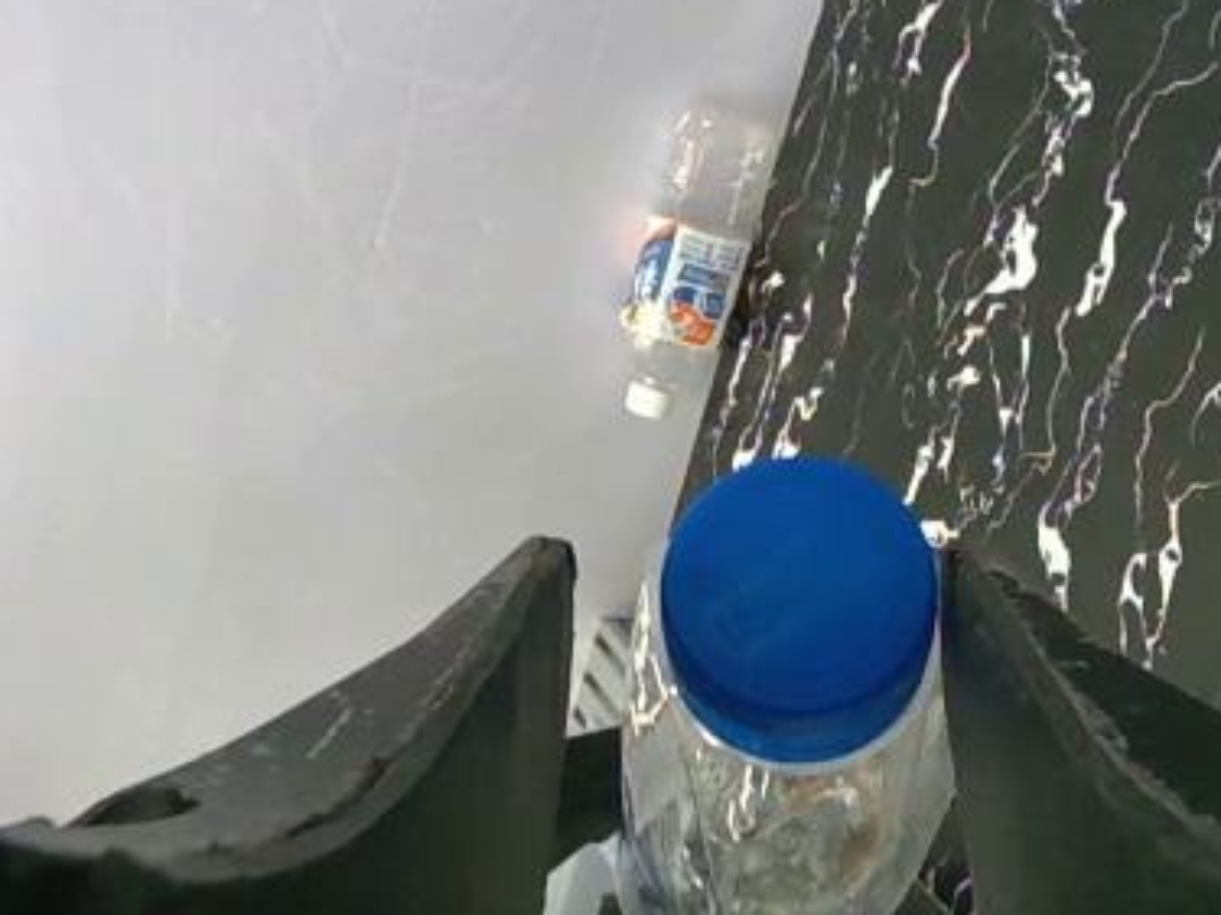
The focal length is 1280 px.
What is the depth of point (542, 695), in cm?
12.5
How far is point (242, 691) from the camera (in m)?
0.793
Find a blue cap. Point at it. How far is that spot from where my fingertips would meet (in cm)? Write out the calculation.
Where the fingertips would meet: at (762, 577), depth ~ 14.9 cm
Blue cap: at (799, 591), depth ~ 13.5 cm
Forward = object depth - fingertip depth = 13.5 - 14.9 = -1.4 cm
Right of the fingertips ~ 0.4 cm
Down from the fingertips ~ 0.0 cm
Straight-line distance = sqrt(forward**2 + right**2 + down**2) = sqrt((-1.4)**2 + 0.4**2 + 0.0**2) = 1.5 cm
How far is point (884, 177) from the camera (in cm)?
69.9
